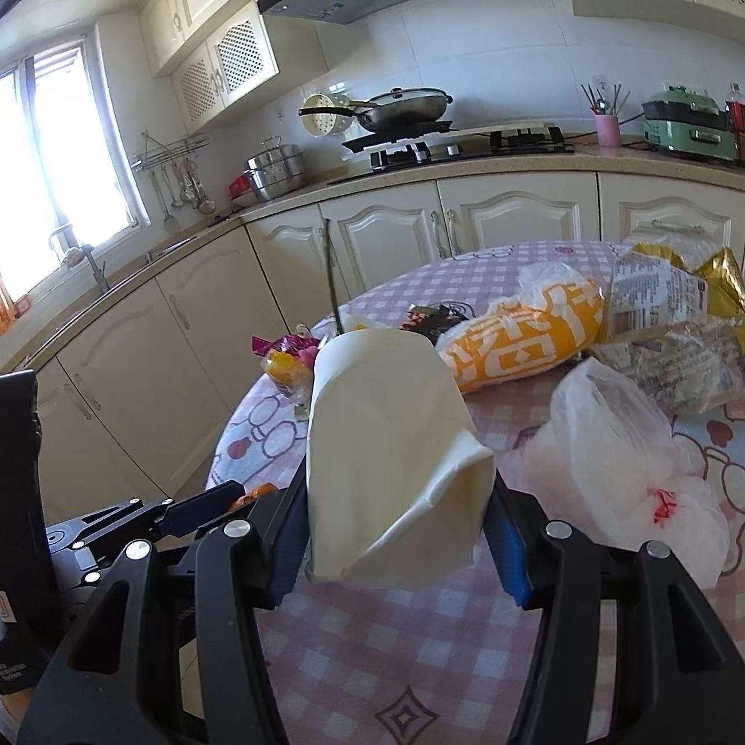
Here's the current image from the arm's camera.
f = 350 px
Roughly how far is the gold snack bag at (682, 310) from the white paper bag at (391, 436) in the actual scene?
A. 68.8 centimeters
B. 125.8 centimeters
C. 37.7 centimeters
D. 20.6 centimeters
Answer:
D
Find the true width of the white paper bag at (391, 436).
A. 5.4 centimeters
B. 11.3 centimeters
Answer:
A
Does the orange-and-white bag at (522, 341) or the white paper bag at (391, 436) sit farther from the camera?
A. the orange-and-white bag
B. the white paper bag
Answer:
A
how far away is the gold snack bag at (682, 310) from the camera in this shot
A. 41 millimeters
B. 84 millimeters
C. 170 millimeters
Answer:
C
